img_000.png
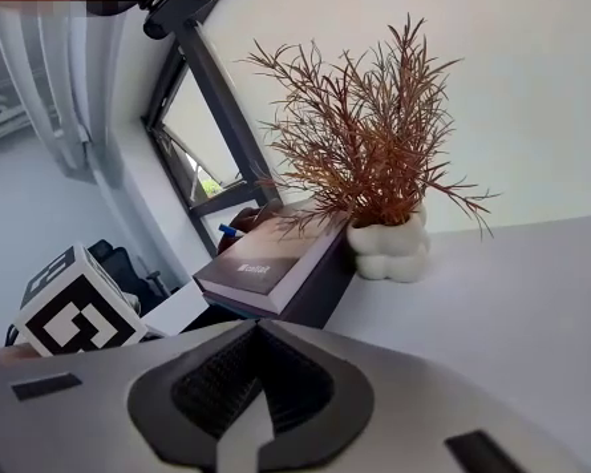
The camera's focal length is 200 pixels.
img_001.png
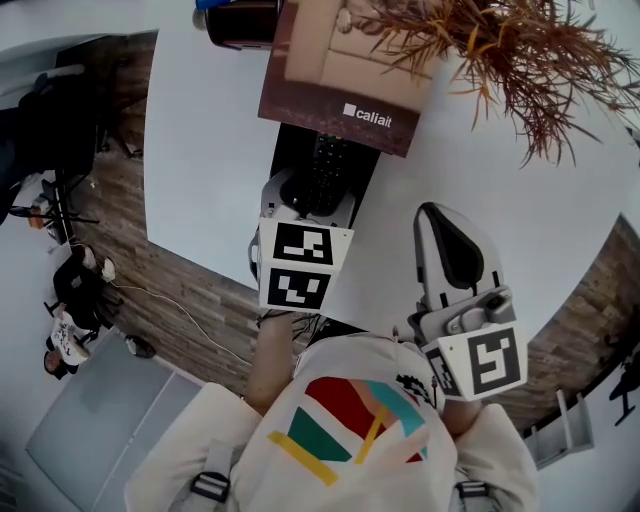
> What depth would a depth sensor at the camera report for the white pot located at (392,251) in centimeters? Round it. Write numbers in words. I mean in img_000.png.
Twenty-three centimetres
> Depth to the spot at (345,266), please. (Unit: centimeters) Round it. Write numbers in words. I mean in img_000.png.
Twenty-seven centimetres
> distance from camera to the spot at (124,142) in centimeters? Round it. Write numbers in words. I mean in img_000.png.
One hundred five centimetres
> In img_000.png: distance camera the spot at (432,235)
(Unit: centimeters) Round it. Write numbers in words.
Thirty centimetres
